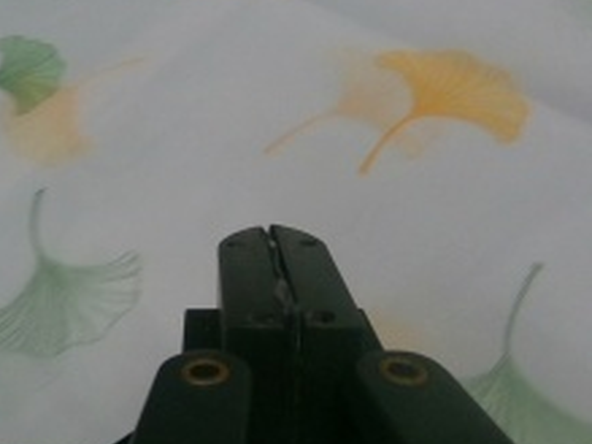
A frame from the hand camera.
Question: Distance of the point at (220, 31) from the lens?
Answer: 23.6 cm

Question: Which is nearest the camera out of the point at (258, 309) and the point at (117, 201)?
Answer: the point at (258, 309)

Question: I'd like to know the distance between the point at (285, 437) and the point at (220, 31).
Answer: 19.2 cm

Question: Is the point at (569, 239) more than 8 cm from where the picture was taken? True or false?
Answer: true

Question: The point at (577, 190) is how far from the camera?
Answer: 18.3 cm

Question: What's the camera's distance to the point at (4, 309)?
Answer: 17.1 cm

Question: Report the depth value at the point at (285, 437).
Answer: 7.7 cm

